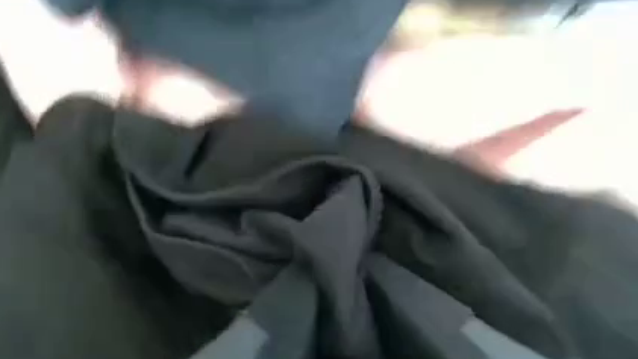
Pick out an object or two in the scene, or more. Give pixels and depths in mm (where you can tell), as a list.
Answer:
- navy cloth [294, 9]: 170 mm
- black cloth [294, 246]

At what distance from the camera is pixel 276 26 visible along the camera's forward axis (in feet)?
0.56

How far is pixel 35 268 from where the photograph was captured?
0.442 feet

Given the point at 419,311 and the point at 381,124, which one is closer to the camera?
the point at 419,311

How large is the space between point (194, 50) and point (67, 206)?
0.222 feet

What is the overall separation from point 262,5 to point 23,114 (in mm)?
94

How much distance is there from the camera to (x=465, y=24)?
18.3cm

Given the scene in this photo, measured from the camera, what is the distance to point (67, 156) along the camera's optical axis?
154 mm

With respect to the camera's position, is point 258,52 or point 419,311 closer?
point 419,311

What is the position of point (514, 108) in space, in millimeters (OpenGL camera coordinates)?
(67, 24, -175)

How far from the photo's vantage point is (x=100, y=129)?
0.16 meters

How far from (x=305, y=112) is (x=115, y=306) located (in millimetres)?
83

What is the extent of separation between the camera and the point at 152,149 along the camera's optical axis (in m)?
0.15

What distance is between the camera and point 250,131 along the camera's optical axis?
0.15m

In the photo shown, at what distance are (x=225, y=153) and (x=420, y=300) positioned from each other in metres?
0.08

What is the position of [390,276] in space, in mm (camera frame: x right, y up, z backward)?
(13, -18, -91)

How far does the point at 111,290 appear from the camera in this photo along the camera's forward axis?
0.436 feet
